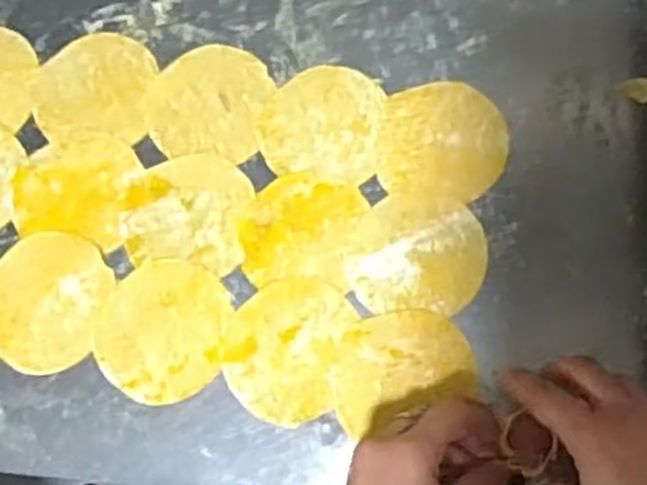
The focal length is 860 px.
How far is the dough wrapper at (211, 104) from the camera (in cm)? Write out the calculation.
Edge pixels: (148, 102), (269, 102)
True size ≈ 7.8 cm
Apparent size = 269 - 148 = 121 px
Depth = focal length × true size / apparent size = 860 × 7.8 / 121 = 55.4 cm
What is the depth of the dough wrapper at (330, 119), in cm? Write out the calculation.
Edge pixels: (260, 126), (379, 126)
True size ≈ 7.5 cm
Apparent size = 379 - 260 = 119 px
Depth = focal length × true size / apparent size = 860 × 7.5 / 119 = 54.2 cm
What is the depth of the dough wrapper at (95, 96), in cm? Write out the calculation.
Edge pixels: (38, 80), (156, 80)
True size ≈ 7.6 cm
Apparent size = 156 - 38 = 118 px
Depth = focal length × true size / apparent size = 860 × 7.6 / 118 = 55.4 cm
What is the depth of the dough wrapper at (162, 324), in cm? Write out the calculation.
Edge pixels: (162, 260), (162, 406)
True size ≈ 8.8 cm
Apparent size = 406 - 260 = 146 px
Depth = focal length × true size / apparent size = 860 × 8.8 / 146 = 51.8 cm
